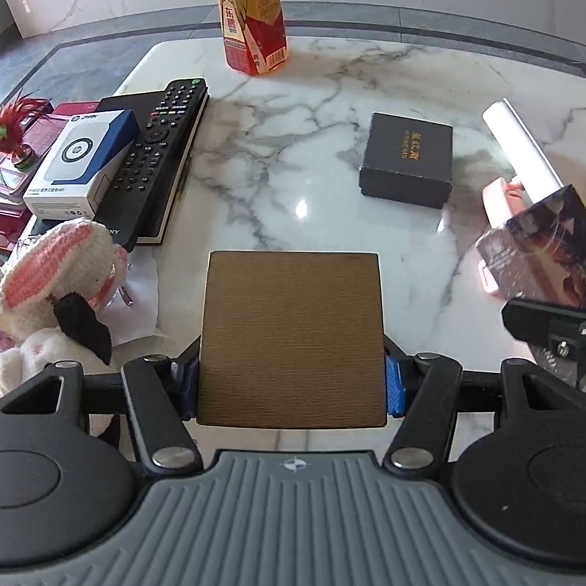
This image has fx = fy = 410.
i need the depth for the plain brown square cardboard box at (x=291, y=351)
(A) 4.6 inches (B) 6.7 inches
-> A
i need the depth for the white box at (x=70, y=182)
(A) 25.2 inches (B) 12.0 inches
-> B
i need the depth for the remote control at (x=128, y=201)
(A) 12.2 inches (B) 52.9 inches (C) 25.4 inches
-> A
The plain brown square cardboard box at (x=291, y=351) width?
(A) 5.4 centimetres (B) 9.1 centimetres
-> A
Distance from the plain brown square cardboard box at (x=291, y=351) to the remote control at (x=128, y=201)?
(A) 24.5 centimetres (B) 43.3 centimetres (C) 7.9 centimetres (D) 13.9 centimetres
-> A
